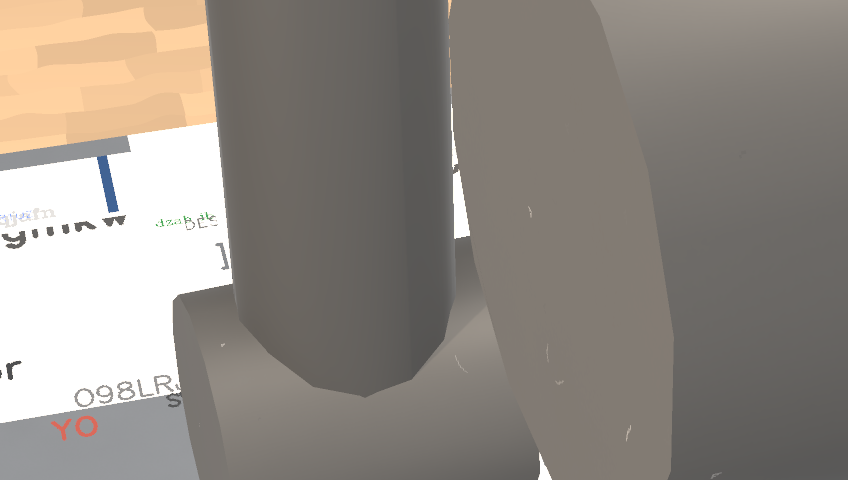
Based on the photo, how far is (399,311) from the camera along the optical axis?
2.425 ft

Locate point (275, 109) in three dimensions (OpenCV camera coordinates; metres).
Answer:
(-0.046, -0.041, 0.692)

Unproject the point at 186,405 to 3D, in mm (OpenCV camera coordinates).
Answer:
(-89, 62, 829)

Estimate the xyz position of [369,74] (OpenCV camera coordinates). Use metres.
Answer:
(-0.017, -0.051, 0.684)

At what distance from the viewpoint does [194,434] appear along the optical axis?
822 millimetres

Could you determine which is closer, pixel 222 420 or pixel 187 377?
pixel 222 420

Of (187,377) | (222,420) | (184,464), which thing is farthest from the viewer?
(184,464)

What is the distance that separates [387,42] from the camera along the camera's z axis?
680 mm

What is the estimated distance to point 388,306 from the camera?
28.98 inches

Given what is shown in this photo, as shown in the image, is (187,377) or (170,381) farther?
(170,381)

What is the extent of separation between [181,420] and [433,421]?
25.3 centimetres

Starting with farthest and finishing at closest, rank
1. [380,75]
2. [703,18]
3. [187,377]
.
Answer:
1. [187,377]
2. [380,75]
3. [703,18]

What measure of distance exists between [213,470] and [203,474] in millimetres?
34

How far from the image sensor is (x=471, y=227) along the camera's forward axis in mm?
386

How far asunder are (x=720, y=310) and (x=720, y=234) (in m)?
0.010

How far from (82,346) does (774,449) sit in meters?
0.735

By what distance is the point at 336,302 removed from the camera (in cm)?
73.1

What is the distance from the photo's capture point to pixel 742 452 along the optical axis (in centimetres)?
30.8

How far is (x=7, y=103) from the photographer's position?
86.87 inches

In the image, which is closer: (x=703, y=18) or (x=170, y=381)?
(x=703, y=18)

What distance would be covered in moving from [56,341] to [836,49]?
0.754 meters

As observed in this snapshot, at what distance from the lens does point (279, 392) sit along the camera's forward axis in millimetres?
749

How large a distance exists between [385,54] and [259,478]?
158 mm
